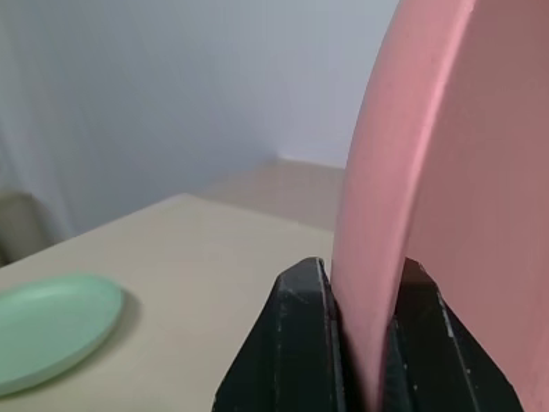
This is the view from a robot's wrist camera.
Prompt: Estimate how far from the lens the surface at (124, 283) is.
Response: The surface at (124, 283) sits about 63.1cm away.

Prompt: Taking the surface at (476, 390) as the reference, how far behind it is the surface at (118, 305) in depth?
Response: That's about 49.1cm.

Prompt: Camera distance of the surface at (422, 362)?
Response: The surface at (422, 362) sits about 6.2cm away.

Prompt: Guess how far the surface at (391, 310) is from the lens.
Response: Maybe 6.6cm.

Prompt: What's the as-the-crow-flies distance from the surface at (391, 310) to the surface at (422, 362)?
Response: Approximately 0.8cm.

